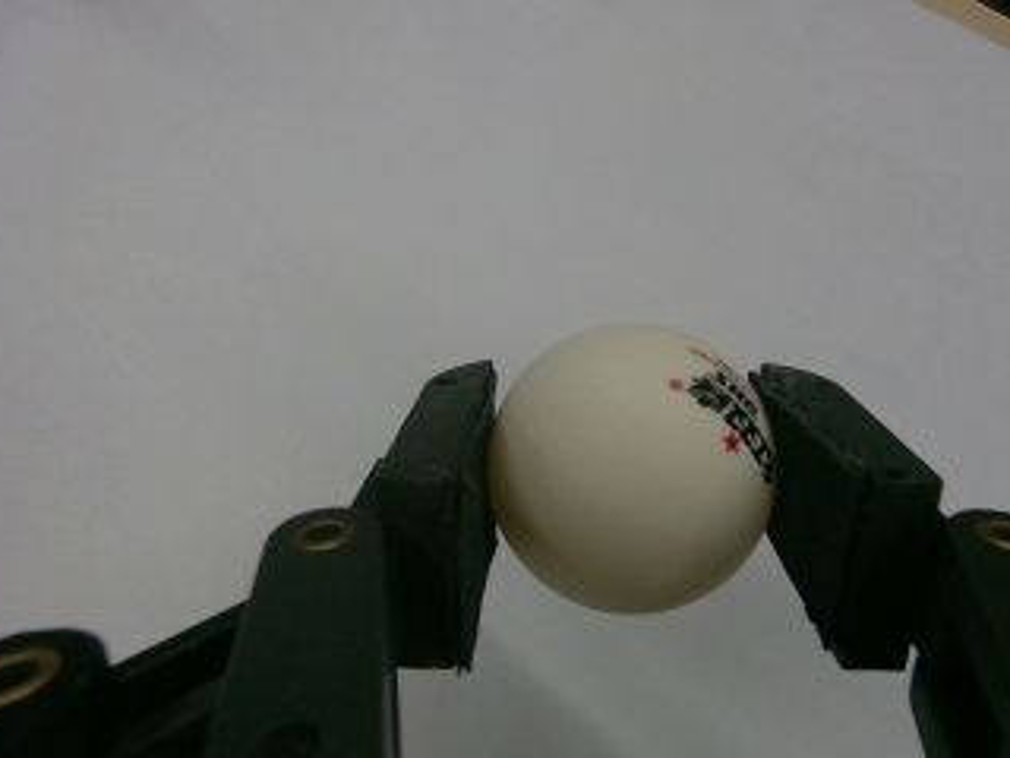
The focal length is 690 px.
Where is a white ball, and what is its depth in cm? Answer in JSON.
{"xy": [632, 450], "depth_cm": 7.9}
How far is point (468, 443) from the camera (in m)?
0.080
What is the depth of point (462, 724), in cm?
14.6
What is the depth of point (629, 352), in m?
0.086
